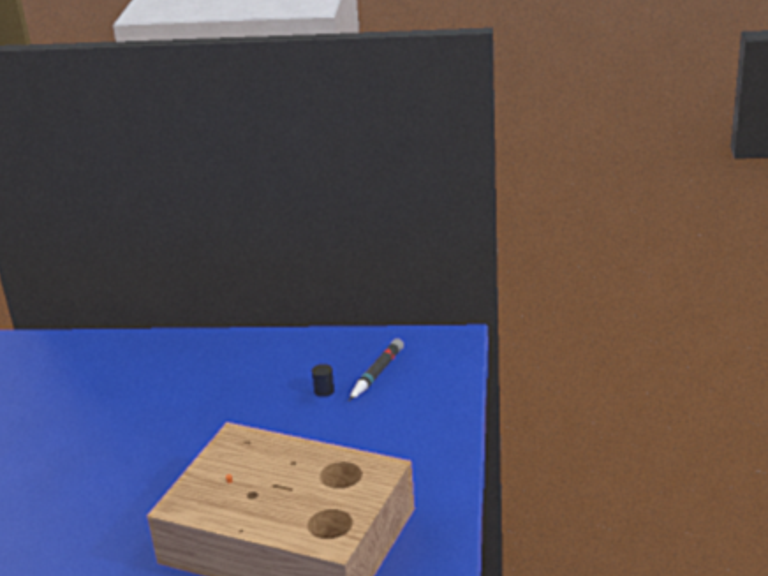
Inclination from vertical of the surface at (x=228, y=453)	90 deg
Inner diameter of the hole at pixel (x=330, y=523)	4.0 cm
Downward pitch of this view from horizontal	30 deg
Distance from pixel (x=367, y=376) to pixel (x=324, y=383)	4.8 cm
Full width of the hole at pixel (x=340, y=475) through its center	4.0 cm
